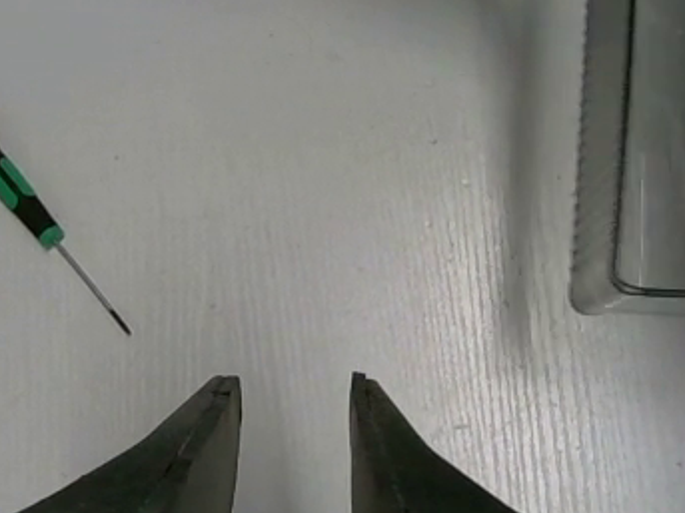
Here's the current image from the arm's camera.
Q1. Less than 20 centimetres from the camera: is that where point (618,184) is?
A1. No

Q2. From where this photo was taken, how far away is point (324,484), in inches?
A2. 11.4

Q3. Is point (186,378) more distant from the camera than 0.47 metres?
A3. No

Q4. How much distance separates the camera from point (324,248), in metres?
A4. 0.311

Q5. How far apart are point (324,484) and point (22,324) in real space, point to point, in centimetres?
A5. 13.7

